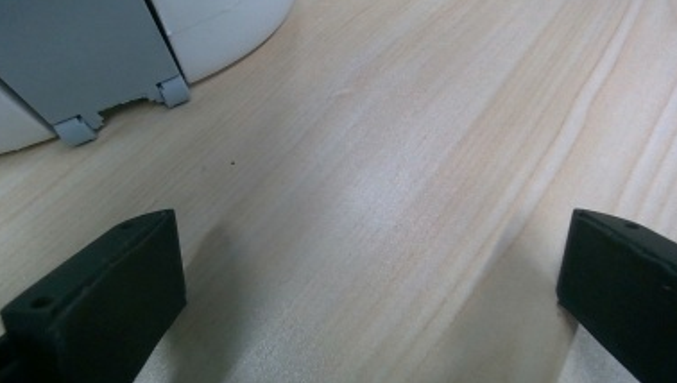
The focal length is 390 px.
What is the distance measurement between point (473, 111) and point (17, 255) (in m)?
0.140

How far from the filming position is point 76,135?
11.2 cm

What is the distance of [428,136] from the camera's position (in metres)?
0.122

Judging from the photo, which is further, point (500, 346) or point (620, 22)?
point (620, 22)

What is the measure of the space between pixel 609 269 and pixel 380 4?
0.405 feet

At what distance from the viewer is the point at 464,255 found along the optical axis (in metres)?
0.104

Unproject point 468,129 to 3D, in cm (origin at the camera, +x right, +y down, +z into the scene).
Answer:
(4.1, -1.9, 12.4)

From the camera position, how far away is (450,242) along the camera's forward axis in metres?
0.106

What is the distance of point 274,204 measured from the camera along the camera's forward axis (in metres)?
0.111

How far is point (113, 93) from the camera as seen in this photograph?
0.360 ft

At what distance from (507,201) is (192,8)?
10.3cm

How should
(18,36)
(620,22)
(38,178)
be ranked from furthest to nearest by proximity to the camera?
(620,22) → (38,178) → (18,36)

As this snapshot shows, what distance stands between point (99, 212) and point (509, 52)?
0.144 m

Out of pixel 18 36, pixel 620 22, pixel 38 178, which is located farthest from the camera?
pixel 620 22

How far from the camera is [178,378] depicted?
0.089 meters

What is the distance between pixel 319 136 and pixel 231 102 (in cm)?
3.2

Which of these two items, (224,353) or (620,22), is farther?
(620,22)

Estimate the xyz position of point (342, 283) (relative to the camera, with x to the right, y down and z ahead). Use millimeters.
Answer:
(1, 24, 100)

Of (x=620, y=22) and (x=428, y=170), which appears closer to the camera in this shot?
(x=428, y=170)

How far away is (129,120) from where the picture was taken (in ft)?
0.404

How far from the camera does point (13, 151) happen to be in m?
0.117

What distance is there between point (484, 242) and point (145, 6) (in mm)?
106

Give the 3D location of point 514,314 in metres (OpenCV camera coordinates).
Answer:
(0.044, 0.031, 0.097)
